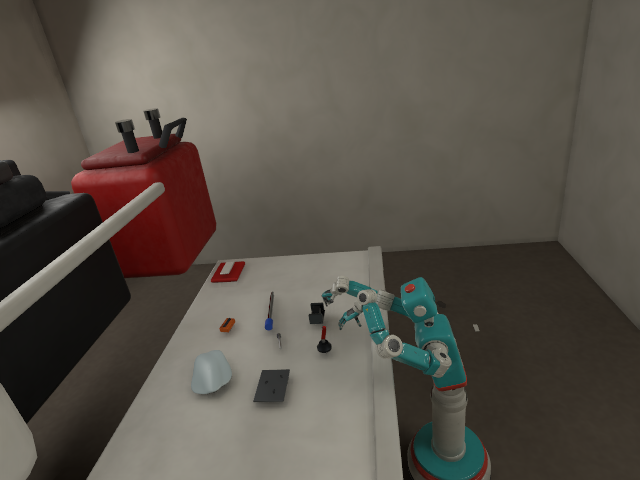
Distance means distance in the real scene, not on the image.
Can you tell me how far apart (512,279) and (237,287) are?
2351 mm

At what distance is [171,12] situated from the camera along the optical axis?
3.429 metres

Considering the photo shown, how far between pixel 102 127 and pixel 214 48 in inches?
52.42

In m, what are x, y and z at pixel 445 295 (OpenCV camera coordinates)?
(1.040, 0.460, 3.484)

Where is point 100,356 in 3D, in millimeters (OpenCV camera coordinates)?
(-1734, 920, 3322)

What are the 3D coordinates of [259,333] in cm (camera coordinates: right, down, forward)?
(-31.4, 48.5, 218.2)

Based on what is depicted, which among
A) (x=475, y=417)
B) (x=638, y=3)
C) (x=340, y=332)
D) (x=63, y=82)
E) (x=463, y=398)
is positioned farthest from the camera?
(x=63, y=82)

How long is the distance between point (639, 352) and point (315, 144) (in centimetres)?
285.5

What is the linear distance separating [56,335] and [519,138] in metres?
3.658

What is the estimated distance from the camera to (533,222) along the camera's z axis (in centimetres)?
398.7

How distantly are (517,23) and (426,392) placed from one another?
2840 mm

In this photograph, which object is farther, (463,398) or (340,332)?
(340,332)

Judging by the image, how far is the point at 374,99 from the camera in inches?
141.86

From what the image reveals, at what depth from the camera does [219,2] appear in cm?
336.7

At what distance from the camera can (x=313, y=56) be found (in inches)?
137.38

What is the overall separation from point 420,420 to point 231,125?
2853 mm

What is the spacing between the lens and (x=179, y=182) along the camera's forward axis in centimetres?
275.8

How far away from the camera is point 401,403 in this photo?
2561 mm

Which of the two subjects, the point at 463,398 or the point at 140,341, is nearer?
the point at 463,398

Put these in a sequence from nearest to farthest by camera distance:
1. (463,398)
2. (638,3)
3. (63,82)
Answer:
(463,398) < (638,3) < (63,82)

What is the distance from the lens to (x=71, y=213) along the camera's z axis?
7.002ft

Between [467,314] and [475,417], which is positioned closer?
[475,417]

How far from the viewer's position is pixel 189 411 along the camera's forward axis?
1771 mm
